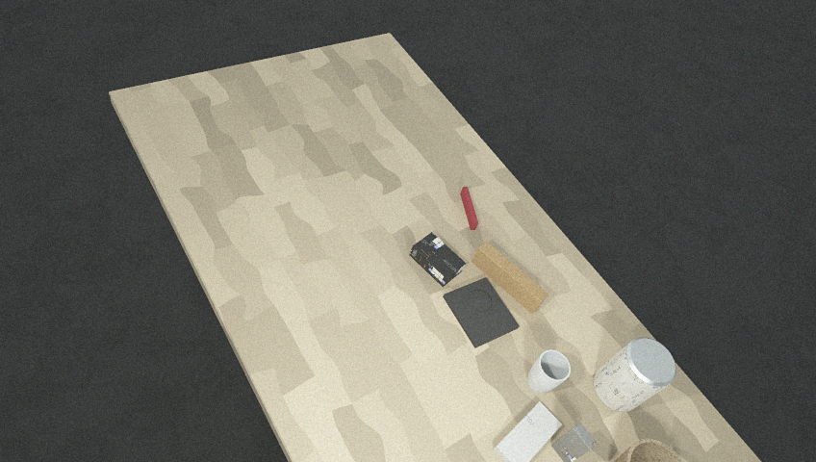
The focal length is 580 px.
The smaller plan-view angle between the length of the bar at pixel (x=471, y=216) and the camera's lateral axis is 80 deg.
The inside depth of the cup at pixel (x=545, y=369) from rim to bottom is 5.6 cm.
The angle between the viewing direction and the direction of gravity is 38 deg.
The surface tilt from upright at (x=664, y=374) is 90 deg.
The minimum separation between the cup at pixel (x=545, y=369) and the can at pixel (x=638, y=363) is 6.5 cm.
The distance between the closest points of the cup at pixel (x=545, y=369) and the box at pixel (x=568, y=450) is 6.3 cm.
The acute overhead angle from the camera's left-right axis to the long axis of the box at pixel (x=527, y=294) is 43 deg.
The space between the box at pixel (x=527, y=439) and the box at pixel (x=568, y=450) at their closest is 0.8 cm.
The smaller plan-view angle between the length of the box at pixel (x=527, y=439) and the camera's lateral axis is 43 deg.
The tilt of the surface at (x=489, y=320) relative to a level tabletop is 0 deg.
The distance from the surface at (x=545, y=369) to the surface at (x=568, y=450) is 12.6 cm.
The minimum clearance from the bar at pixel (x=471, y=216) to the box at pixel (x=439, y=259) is 8.1 cm.
